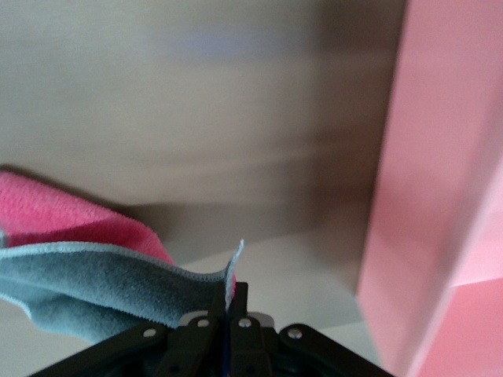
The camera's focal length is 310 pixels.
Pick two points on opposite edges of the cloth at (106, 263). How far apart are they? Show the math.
Physical size ~ 8.5 cm
Endpoints: (85, 338), (121, 215)
Size in the image = sqrt((121 - 85)**2 + (338 - 215)**2) = 128 px
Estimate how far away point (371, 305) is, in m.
0.284
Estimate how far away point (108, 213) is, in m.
0.213
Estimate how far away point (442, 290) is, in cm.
16.8
